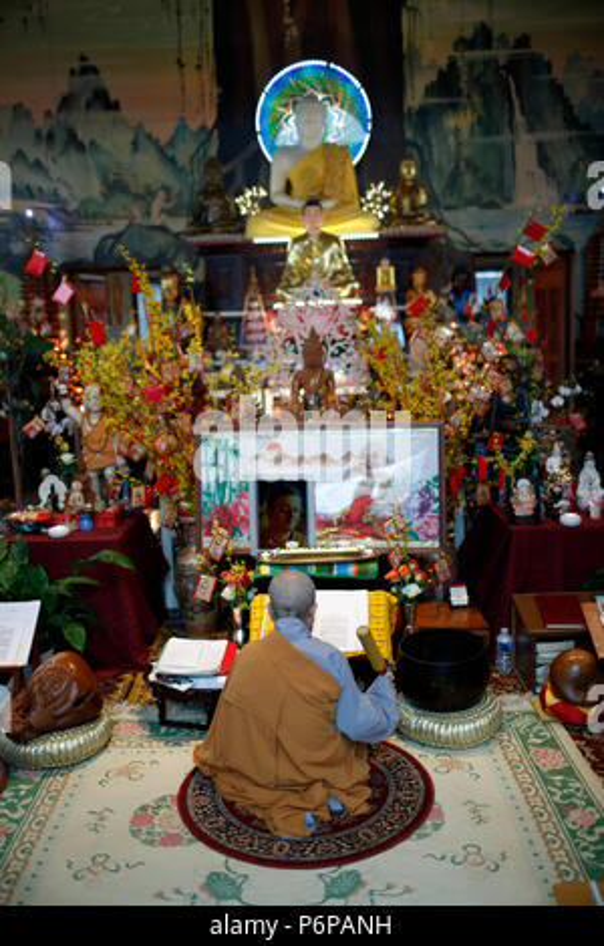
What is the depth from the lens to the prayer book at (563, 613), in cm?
461.7
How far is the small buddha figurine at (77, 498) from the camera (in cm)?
545.3
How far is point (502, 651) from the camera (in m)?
4.98
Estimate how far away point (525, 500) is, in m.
5.10
